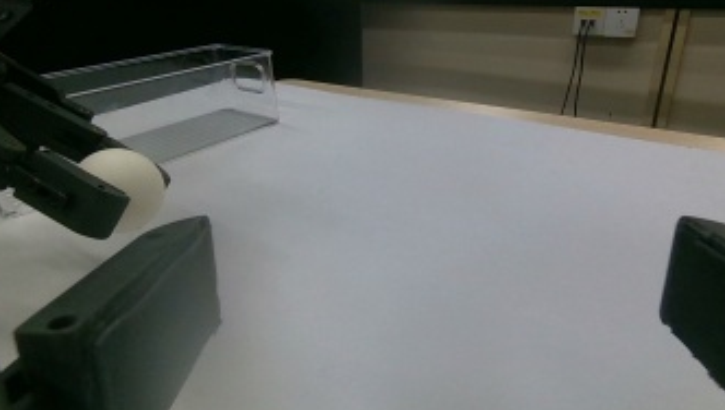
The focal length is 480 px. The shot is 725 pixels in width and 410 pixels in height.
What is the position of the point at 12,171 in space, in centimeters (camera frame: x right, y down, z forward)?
(-13.8, -1.3, 19.6)

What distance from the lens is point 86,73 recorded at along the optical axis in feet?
1.422

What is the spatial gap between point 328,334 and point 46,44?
33.29 inches

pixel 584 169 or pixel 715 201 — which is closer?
pixel 715 201

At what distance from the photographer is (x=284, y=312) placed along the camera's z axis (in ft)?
0.765

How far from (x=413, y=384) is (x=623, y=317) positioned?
0.102 meters

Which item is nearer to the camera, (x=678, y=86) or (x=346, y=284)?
(x=346, y=284)

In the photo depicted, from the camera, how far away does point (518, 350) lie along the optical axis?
7.76 inches

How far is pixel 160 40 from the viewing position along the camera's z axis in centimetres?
93.7

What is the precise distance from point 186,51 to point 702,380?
0.512m

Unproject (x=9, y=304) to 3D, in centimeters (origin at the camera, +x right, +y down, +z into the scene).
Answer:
(-18.3, 5.2, 25.9)

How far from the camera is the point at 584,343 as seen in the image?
0.645 ft

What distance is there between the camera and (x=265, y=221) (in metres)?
0.316

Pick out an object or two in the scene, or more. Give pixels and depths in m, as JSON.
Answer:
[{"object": "wall socket", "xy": [608, 22], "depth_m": 1.325}]

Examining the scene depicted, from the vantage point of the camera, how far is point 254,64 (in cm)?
45.8

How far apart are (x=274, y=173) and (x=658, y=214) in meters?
0.275

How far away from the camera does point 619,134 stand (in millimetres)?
458

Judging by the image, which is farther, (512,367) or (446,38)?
(446,38)
